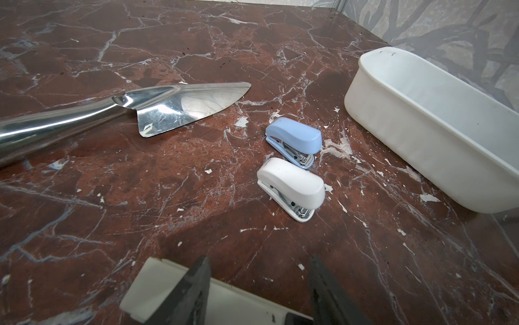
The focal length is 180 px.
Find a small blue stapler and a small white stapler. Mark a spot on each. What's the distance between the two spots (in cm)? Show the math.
Small blue stapler: at (294, 138), depth ≈ 18.7 cm
Small white stapler: at (296, 187), depth ≈ 14.8 cm
Offset in the image plane ≈ 4.3 cm
Depth offset = 18.7 − 14.8 = 3.9 cm
Distance = √(offset in the image plane² + depth offset²) = √(4.3² + 3.9²) = 5.8 cm
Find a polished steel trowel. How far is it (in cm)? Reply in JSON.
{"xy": [168, 106], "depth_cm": 19.1}
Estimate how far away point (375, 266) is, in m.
0.161
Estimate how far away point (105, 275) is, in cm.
12.0
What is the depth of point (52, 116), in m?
0.146
